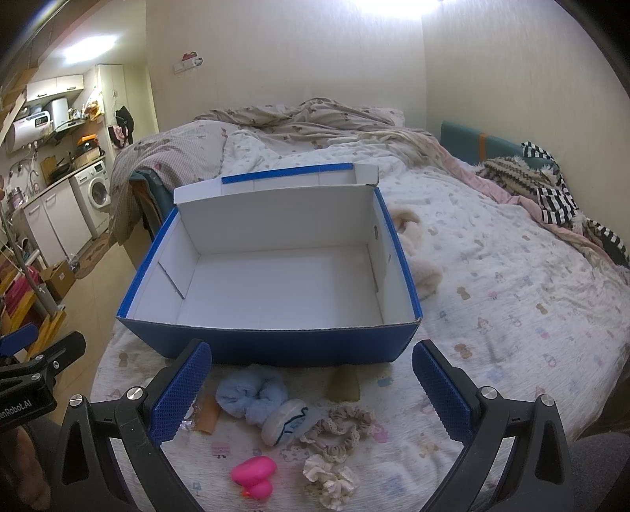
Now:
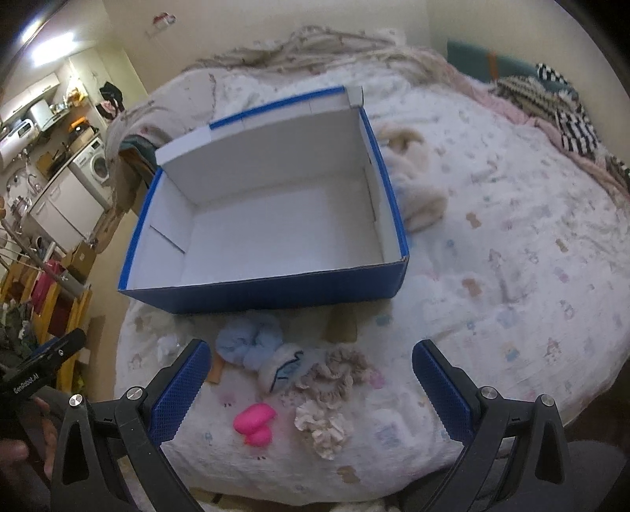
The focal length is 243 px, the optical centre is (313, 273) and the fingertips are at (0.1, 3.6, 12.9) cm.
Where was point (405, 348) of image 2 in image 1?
[406, 405]
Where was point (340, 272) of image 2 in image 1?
[351, 331]
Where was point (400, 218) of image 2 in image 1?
[412, 287]
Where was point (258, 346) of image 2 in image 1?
[263, 400]
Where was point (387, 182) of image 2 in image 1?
[400, 251]
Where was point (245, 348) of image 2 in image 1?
[248, 401]
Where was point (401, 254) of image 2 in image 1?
[414, 316]
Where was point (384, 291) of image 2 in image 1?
[389, 353]
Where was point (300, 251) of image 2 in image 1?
[304, 312]
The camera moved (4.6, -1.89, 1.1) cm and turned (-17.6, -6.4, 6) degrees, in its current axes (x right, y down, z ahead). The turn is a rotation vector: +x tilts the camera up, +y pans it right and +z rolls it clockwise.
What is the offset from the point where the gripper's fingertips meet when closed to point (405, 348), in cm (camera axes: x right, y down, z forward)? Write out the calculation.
In image 1: (406, 405)
Lens distortion: too large to triangulate
Depth by eye ≈ 24.9 cm
Right of the camera ≈ 10.3 cm
Down from the camera ≈ 8.4 cm
From the fingertips = (right, down, depth) - fingertips = (10.3, 8.4, 24.9) - (0.1, 3.6, 12.9) = (10.2, 4.8, 12.0) cm
Between the fingers? no
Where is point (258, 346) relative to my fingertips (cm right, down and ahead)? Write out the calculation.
In image 1: (263, 400)
Lens distortion: noticeable, but triangulation still works here
With the camera's turn undone = (263, 400) rotated by (17.6, 6.4, -6) degrees = (303, 317)
Disparity in x = 303 - 258 = 45 px
Pixels from centre = 303 - 313 = -10 px
Depth = (focal length × move right - pixels from centre × move ahead) / disparity = (243 × 4.6 - (-10) × 1.1) / 45 = (1117.8 - (-11)) / 45 = 1128.8 / 45 = 25.1 cm
Right of the camera ≈ -6.0 cm
Down from the camera ≈ 8.0 cm
From the fingertips = (right, down, depth) - fingertips = (-6.0, 8.0, 25.1) - (0.1, 3.6, 12.9) = (-6.1, 4.4, 12.2) cm
Between the fingers? no
